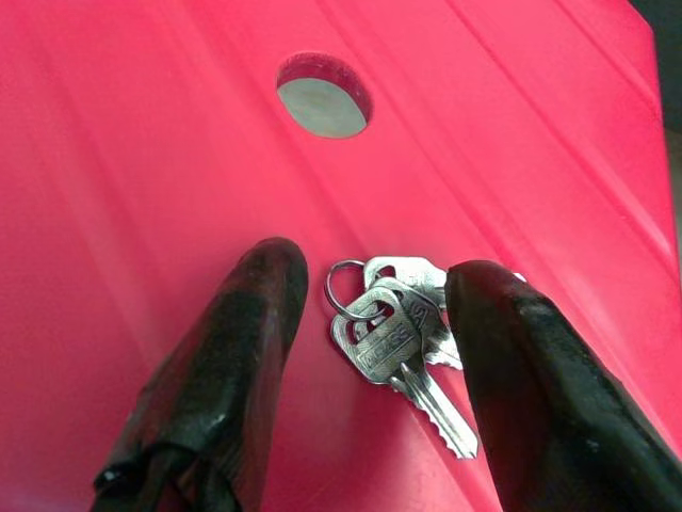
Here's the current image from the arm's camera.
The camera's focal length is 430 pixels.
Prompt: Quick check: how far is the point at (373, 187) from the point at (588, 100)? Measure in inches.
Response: 3.7 inches or so.

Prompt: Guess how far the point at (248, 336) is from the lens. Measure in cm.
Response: Roughly 6.3 centimetres from the viewpoint.

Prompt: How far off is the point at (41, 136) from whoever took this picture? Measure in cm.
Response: It's about 10.8 centimetres away.

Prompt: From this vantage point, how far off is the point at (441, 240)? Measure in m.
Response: The camera is 0.122 metres from the point at (441, 240).

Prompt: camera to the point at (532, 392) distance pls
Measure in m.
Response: Around 0.061 metres.

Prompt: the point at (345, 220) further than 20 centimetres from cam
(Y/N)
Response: N

